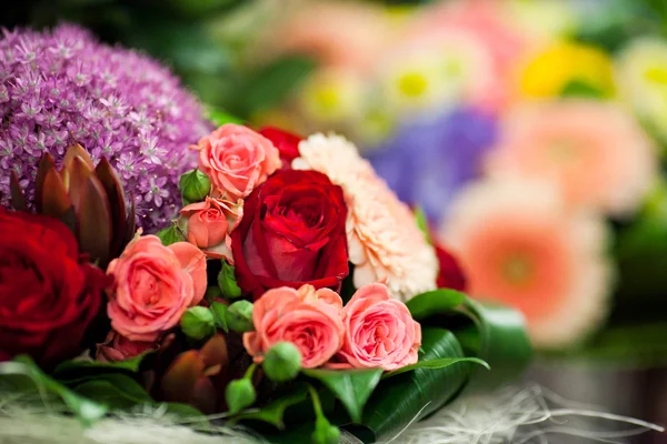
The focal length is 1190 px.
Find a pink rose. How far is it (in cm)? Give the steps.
Position in the image: (155, 286)
Opposite edges: (117, 331), (191, 244)
Apparent size = √((191 - 117)² + (331 - 244)²) = 114 px
Real size ≈ 4.5 cm
Depth = focal length · real size / apparent size = 1190 · 4.5 / 114 = 47.0 cm
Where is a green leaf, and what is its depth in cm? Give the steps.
Position in the image: (436, 365)
Opposite edges: (382, 375), (488, 364)
Apparent size = √((488 - 382)² + (375 - 364)²) = 107 px
Real size ≈ 4.3 cm
Depth = focal length · real size / apparent size = 1190 · 4.3 / 107 = 47.8 cm
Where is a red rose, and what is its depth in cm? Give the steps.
Position in the image: (291, 234)
Opposite edges: (252, 293), (328, 178)
Apparent size = √((328 - 252)² + (293 - 178)²) = 138 px
Real size ≈ 5.7 cm
Depth = focal length · real size / apparent size = 1190 · 5.7 / 138 = 49.2 cm
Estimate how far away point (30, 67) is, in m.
0.510
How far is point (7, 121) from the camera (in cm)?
49.8
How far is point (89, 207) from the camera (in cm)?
47.2
